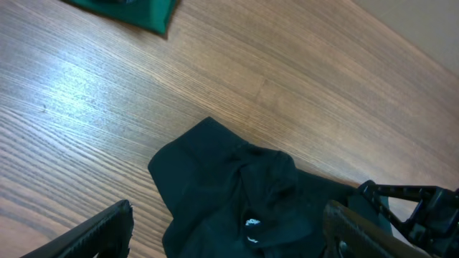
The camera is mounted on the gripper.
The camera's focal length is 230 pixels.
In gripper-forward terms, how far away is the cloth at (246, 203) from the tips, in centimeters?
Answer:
Estimated 16.8 cm.
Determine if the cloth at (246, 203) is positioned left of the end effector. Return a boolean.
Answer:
False
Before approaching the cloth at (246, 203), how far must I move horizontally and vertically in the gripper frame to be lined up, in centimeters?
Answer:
Go 2.2 cm to the right and 15.6 cm down.
